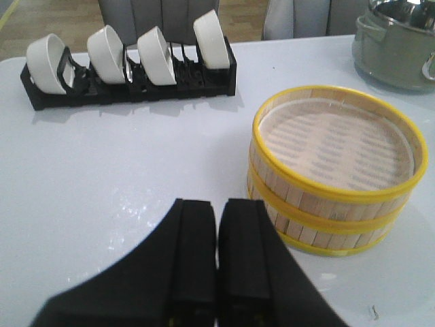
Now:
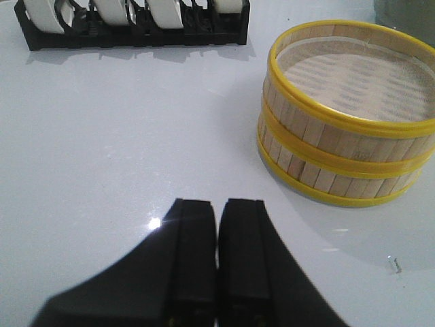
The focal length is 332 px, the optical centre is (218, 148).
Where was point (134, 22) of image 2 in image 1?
[131, 80]
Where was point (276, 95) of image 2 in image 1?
[261, 161]
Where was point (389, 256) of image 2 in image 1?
[367, 304]
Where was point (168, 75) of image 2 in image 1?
[164, 130]
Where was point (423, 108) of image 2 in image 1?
[392, 167]
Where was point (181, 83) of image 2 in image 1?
[176, 137]
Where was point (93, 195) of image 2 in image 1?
[99, 257]
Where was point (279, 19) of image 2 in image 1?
[264, 67]
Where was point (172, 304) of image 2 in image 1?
on the gripper
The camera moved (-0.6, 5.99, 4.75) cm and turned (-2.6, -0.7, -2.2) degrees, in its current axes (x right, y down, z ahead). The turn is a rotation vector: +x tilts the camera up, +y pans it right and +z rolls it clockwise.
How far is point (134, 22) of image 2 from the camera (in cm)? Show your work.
In image 1: (131, 80)
Lens distortion: small
Corrected for the turn = (131, 80) rotated by (2.6, 0.7, 2.2) degrees = (137, 61)
Disparity in y = 61 - 22 = 39 px
Pixels from centre = 61 - 148 = -87 px
Depth = (focal length * move down - pixels from centre * move ahead) / disparity = (332 * 5.99 - (-87) * 4.75) / 39 = (1988.68 - (-413.25)) / 39 = 2401.93 / 39 = 61.6 cm
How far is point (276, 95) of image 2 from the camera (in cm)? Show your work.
In image 1: (261, 161)
Lens distortion: small
Corrected for the turn = (261, 161) rotated by (2.6, 0.7, 2.2) degrees = (265, 148)
Disparity in y = 148 - 95 = 53 px
Pixels from centre = 148 - 148 = 0 px
Depth = (focal length * move down - pixels from centre * move ahead) / disparity = (332 * 5.99 - 0 * 4.75) / 53 = (1988.68 - 0) / 53 = 1988.68 / 53 = 37.5 cm
